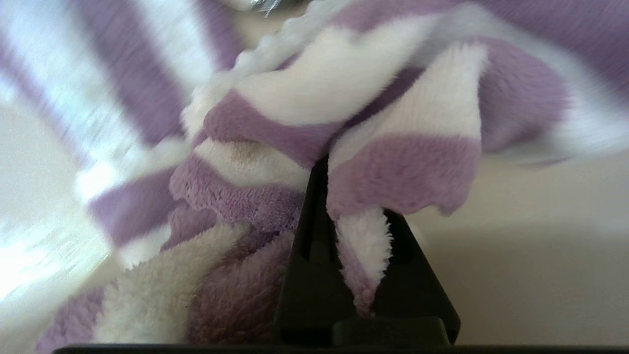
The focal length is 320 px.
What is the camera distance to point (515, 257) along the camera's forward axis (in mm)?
157

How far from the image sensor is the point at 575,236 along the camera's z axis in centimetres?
15.1

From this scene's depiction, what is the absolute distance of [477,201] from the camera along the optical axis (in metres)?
0.160

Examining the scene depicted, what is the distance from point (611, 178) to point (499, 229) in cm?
5.5

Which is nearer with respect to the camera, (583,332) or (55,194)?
(583,332)

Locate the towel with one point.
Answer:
(403, 167)

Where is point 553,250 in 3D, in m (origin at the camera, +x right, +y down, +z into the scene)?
(0.115, 0.033, 0.153)

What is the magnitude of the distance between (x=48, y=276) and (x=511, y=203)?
25.8 cm

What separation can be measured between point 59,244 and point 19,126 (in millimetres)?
68

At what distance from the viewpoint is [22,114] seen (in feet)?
0.560

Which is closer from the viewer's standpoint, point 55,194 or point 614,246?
point 614,246

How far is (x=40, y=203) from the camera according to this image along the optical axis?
0.180m

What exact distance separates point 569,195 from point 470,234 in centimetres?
4.9

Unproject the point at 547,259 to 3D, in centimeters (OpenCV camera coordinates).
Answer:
(11.3, 3.8, 15.4)

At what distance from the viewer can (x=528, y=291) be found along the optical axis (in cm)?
15.4

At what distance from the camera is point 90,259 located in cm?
18.5

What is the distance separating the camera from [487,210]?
159 millimetres
